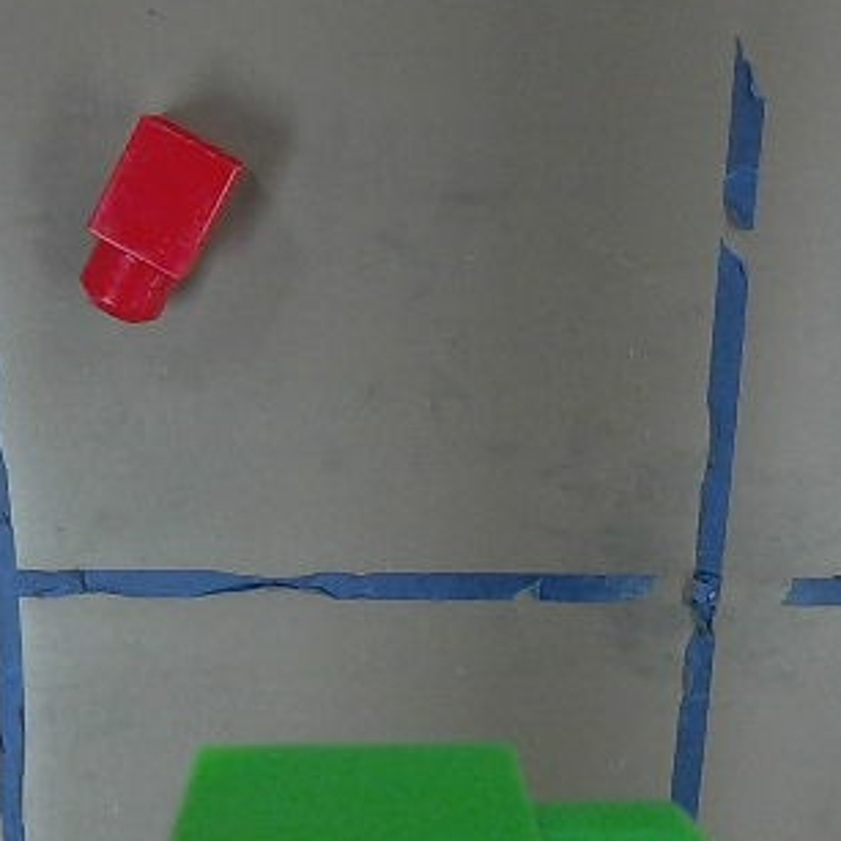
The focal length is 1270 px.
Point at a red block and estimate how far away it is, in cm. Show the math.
Pixel: (168, 190)
Edges: (105, 312), (196, 137)
Size in pixels = √((196 - 105)² + (312 - 137)²) = 197 px
True size ≈ 5.7 cm
Depth = focal length · true size / size in pixels = 1270 · 5.7 / 197 = 36.7 cm
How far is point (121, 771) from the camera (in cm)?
45.1
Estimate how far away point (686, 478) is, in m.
0.419
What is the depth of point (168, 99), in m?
0.385
